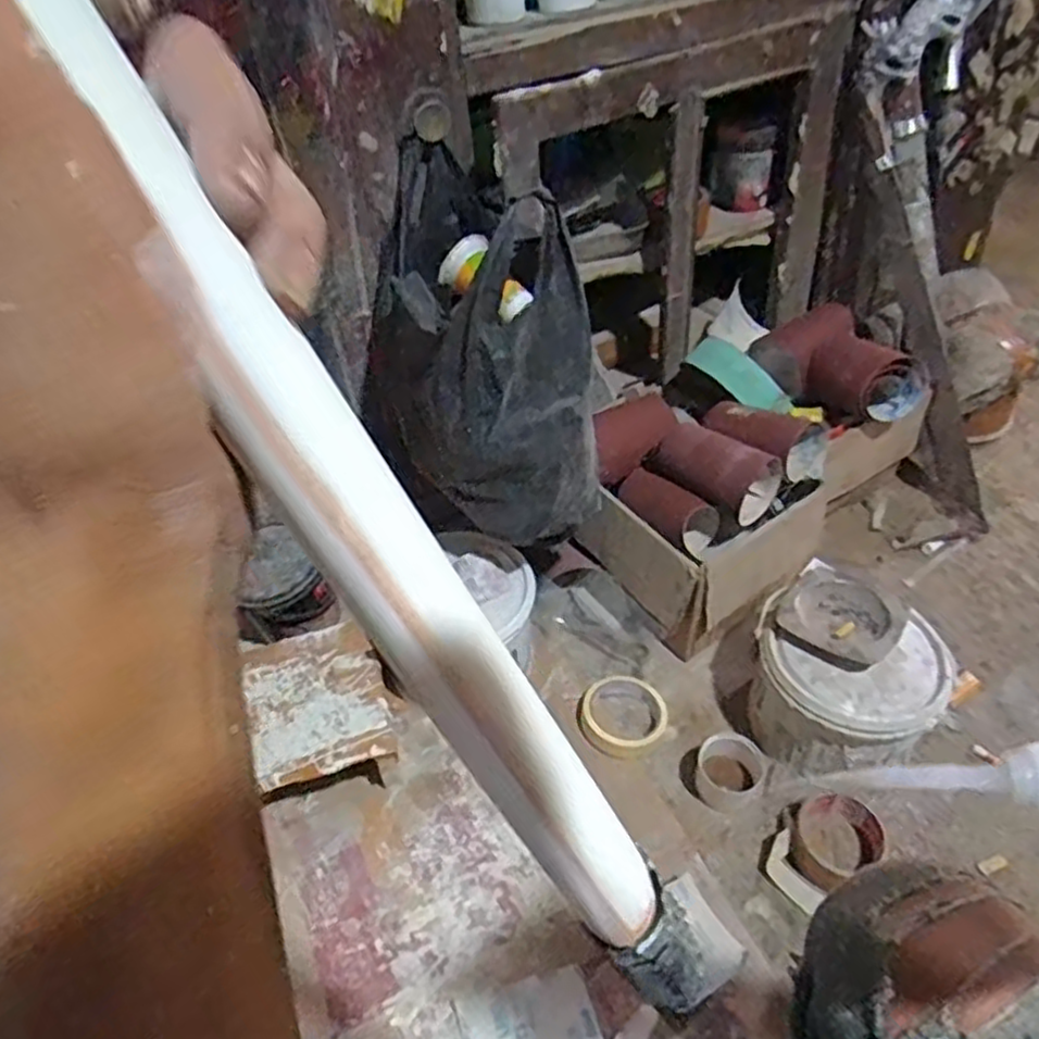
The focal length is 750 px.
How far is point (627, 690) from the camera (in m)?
0.84
